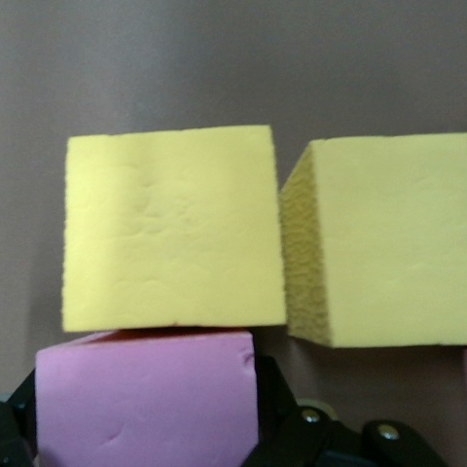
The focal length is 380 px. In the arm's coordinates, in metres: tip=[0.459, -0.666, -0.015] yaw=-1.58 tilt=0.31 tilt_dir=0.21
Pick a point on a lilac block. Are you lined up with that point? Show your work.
Lilac block: at (163, 396)
Where the gripper would land: (159, 380)
Error right in the picture: about 0.010 m
Error up in the picture: about 0.004 m
Picture right, in the arm's axes = (cos(yaw), sin(yaw)) = (cos(-1.58), sin(-1.58)) = (-0.009, -1.000)
Picture up, in the arm's axes = (-sin(yaw), cos(yaw)) = (1.000, -0.009)
Move = error right * picture right + error up * picture up = 0.010 * (-0.009, -1.000) + 0.004 * (1.000, -0.009) = (0.004, -0.010) m
Goal = tip + move = (0.459, -0.666) + (0.004, -0.010) = (0.463, -0.676) m
Length of the move = sqrt(0.004^2 + (-0.010)^2) = 0.011 m
Lined up (within 0.02 m)? 0.011 < 0.02, so yes
